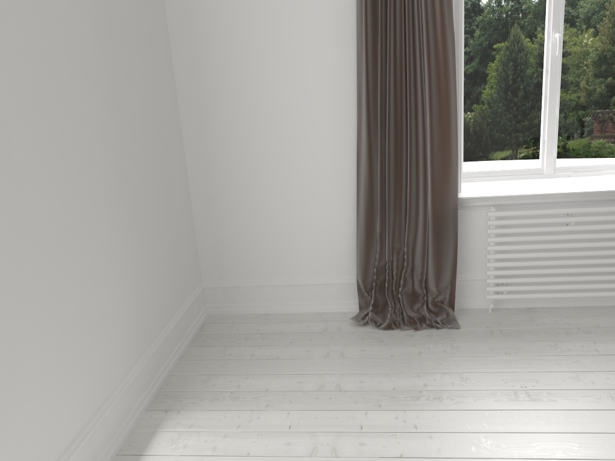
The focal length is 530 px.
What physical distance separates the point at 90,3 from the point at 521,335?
2.49m

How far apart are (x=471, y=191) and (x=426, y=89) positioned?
0.65 m

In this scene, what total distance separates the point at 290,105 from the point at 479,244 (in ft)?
4.27

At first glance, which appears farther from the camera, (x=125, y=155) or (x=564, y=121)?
(x=564, y=121)

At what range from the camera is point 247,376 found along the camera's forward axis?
2536mm

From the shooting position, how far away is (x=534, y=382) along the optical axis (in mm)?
2315

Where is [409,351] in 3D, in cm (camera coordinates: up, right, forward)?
(-60, 51, 266)

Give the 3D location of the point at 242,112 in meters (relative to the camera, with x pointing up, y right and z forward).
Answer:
(0.65, -0.36, 2.93)

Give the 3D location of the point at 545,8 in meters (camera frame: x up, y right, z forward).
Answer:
(1.24, 1.32, 2.96)

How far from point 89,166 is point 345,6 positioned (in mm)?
1544

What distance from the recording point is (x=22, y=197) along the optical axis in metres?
1.60

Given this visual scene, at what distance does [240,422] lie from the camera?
219cm

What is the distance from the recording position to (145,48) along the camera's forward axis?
2536 mm

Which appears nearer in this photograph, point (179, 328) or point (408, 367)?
point (408, 367)

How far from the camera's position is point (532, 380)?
2.33m

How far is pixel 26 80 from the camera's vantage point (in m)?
1.64

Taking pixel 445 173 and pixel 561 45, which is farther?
pixel 561 45

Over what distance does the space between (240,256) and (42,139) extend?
159 cm

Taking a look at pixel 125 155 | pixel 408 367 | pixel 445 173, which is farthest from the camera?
pixel 445 173

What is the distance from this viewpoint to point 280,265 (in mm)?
3153

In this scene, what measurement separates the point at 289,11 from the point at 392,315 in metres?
1.70

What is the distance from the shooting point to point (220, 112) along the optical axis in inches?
116

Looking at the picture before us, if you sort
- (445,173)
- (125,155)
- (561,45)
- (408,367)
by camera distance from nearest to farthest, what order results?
(125,155)
(408,367)
(445,173)
(561,45)
